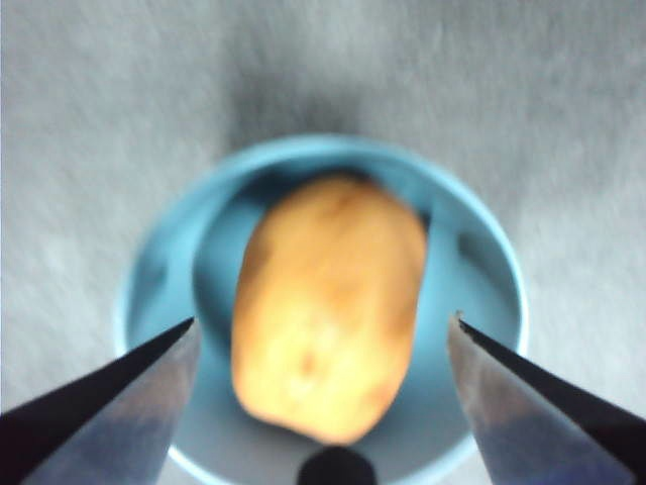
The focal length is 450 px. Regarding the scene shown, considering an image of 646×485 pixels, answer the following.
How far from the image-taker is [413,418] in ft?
0.54

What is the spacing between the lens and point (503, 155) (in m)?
0.18

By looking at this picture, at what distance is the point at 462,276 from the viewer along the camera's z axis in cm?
15.8

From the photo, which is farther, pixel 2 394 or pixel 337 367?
pixel 2 394

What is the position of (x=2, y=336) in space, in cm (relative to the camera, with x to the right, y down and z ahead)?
(-13.5, 4.0, 18.8)

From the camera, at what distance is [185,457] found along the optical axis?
0.14 m

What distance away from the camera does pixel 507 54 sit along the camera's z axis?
17.3cm

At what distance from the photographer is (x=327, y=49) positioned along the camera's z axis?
168 mm

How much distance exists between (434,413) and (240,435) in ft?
0.23

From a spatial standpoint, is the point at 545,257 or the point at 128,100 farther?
the point at 545,257

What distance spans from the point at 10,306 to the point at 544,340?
8.92 inches

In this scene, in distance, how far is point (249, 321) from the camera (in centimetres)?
13.9

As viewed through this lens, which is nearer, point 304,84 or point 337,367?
point 337,367

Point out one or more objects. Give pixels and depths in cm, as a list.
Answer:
- blue bowl (483, 252): 14.4 cm
- orange-brown potato (329, 307): 13.3 cm

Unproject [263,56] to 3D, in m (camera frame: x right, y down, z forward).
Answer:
(-0.025, -0.068, 0.167)

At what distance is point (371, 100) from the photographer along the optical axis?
0.17 metres

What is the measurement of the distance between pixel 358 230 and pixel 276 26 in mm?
85

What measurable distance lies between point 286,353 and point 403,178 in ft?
0.21
